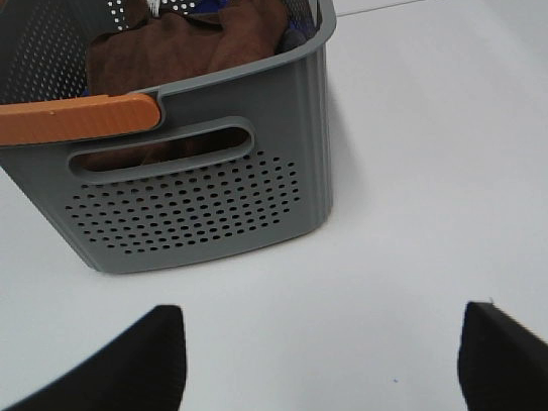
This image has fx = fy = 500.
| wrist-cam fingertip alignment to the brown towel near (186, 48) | Left 12 centimetres / up 5 centimetres |
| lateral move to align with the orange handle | Left 14 centimetres |
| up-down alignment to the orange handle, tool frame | Up 2 centimetres |
